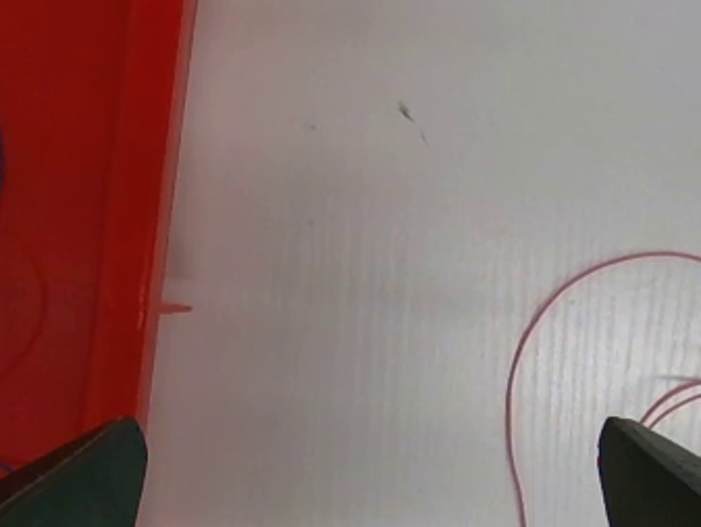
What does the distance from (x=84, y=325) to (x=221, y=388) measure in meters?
0.053

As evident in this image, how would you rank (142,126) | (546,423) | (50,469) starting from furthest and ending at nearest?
(546,423) > (142,126) > (50,469)

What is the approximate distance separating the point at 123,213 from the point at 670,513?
15.8 cm

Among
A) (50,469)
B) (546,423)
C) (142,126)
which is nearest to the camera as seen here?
(50,469)

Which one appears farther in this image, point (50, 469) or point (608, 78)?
point (608, 78)

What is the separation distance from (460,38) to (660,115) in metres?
0.075

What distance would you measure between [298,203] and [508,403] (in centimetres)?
10.3

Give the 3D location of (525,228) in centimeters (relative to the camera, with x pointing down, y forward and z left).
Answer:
(-1.2, 28.8, -6.2)

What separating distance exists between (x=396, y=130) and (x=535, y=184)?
0.172 feet

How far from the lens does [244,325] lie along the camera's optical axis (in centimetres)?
29.3

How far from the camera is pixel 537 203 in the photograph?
28.8 centimetres

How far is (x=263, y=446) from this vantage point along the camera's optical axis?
290 millimetres

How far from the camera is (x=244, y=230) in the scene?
29.5cm

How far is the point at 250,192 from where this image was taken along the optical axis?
295 millimetres

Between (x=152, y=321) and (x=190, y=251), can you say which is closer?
(x=152, y=321)

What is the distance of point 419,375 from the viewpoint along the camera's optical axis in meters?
0.288

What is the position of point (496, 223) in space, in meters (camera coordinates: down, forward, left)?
(-0.014, 0.289, -0.051)

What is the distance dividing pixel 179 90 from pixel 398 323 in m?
0.110

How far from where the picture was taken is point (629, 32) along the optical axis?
0.950ft

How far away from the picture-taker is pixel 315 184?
294mm

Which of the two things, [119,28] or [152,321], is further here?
[119,28]

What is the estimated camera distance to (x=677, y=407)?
281 mm

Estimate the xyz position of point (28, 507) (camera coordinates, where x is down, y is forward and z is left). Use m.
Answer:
(0.030, 0.100, 0.040)
